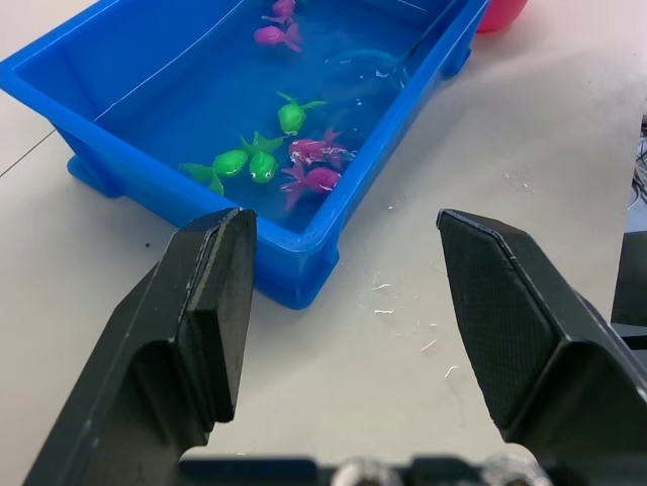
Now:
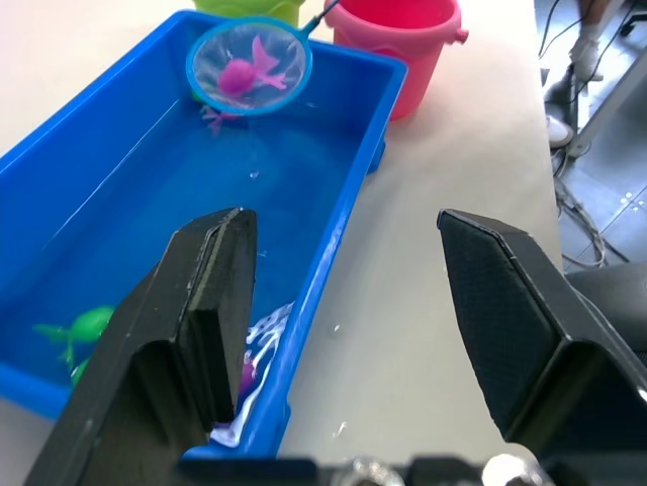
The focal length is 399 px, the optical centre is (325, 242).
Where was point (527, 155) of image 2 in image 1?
[622, 87]
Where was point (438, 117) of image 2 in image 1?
[532, 37]
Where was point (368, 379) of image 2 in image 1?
[414, 251]
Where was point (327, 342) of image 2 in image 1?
[382, 215]
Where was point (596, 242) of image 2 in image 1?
out of view
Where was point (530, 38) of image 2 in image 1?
out of view
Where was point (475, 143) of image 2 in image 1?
[567, 67]
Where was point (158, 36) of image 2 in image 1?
out of view
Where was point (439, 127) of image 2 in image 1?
[531, 46]
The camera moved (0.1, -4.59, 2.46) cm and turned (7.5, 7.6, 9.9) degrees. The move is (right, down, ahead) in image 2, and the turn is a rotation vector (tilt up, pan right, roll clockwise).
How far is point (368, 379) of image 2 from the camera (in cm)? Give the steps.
Same point in image 1: (414, 251)
Lens distortion: small
Without the rotation = (414, 251) rotated by (-7.5, -7.6, -9.9) degrees = (365, 292)
Disparity in y = 292 - 379 = -87 px
Pixels from centre = 292 - 242 = 50 px
Depth = (focal length * move down - pixels from centre * move ahead) / disparity = (399 * (-4.59) - 50 * 2.46) / (-87) = (-1831.41 - 123) / (-87) = -1954.41 / (-87) = 22.5 cm
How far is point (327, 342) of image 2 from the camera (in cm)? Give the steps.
Same point in image 1: (382, 215)
Lens distortion: small
Without the rotation = (382, 215) rotated by (-7.5, -7.6, -9.9) degrees = (328, 262)
Disparity in y = 262 - 342 = -80 px
Pixels from centre = 262 - 242 = 20 px
Depth = (focal length * move down - pixels from centre * move ahead) / disparity = (399 * (-4.59) - 20 * 2.46) / (-80) = (-1831.41 - 49.2) / (-80) = -1880.61 / (-80) = 23.5 cm
